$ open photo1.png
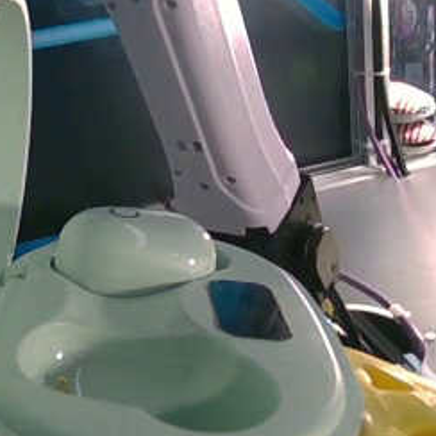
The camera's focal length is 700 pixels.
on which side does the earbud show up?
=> left
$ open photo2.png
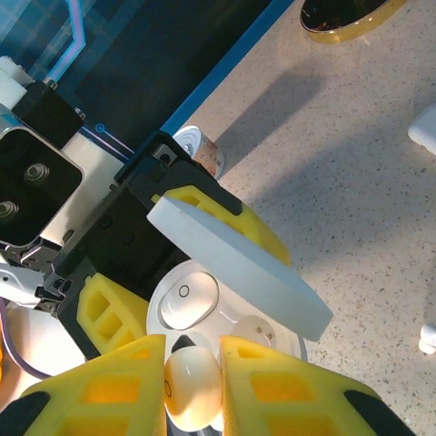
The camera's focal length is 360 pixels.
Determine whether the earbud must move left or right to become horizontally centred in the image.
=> left
